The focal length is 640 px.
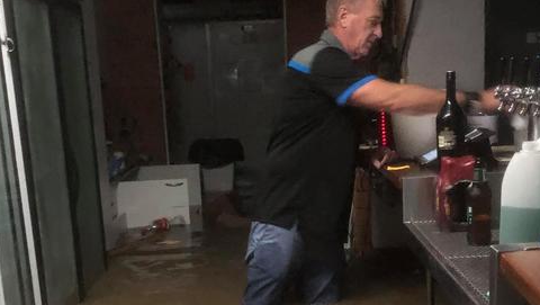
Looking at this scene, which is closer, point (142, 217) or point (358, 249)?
point (358, 249)

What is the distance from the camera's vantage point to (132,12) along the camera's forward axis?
532 cm

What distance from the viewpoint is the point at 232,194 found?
504 centimetres

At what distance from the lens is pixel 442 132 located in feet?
7.09

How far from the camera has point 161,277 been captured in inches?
132

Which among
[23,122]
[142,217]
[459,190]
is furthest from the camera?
[142,217]

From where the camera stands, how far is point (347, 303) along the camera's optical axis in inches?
113

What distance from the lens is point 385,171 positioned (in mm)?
2497

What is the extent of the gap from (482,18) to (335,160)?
47.5 inches

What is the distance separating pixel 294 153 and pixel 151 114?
9.96 feet

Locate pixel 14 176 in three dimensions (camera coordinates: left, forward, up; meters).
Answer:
(0.97, 2.41, -0.09)

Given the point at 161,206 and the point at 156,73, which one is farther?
the point at 156,73

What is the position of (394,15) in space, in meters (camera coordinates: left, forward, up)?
(-0.73, 3.78, 0.81)

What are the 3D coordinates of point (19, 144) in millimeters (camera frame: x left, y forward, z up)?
(961, 2439, 30)

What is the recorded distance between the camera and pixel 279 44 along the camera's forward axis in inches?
227

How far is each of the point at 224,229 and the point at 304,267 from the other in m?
1.57

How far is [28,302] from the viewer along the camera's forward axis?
99.0 inches

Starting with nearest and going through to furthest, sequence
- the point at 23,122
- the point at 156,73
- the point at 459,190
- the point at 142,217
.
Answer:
the point at 459,190 < the point at 23,122 < the point at 142,217 < the point at 156,73

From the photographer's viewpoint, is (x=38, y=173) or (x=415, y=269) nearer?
(x=38, y=173)

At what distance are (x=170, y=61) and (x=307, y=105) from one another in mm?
3409

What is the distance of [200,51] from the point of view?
5823 millimetres

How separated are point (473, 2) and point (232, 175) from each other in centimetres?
264

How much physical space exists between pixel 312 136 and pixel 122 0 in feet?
10.8
